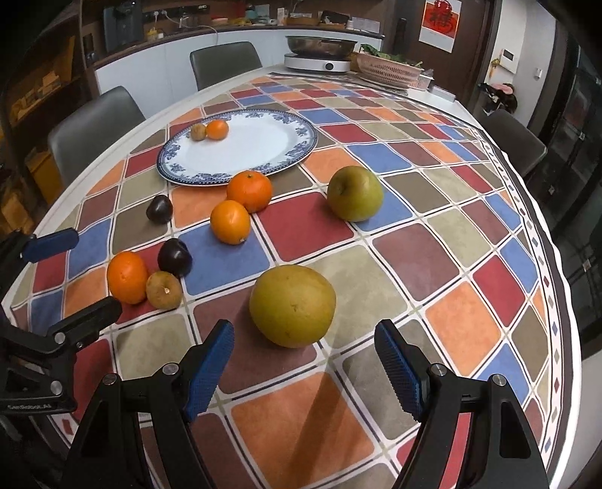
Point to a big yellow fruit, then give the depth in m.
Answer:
(293, 305), 0.112 m

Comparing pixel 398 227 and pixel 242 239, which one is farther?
pixel 398 227

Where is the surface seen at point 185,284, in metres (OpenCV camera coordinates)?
(-0.091, 0.020, 0.161)

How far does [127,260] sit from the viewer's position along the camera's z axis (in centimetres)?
13.1

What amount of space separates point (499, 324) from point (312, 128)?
0.326 m

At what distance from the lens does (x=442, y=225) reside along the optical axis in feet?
0.700

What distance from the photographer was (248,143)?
275mm

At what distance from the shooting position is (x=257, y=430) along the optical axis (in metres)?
0.109

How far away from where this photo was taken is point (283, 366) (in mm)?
134

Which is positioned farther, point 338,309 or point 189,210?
point 189,210

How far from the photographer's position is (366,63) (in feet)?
1.721

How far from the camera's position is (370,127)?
33.6cm

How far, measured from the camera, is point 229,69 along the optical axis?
2.241ft

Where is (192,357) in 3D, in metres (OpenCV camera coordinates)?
(-0.045, 0.040, 0.080)

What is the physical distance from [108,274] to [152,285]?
0.136 ft

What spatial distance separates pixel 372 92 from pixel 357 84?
87 mm

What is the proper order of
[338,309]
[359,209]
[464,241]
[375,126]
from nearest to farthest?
[338,309], [359,209], [464,241], [375,126]

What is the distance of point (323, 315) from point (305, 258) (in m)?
0.072
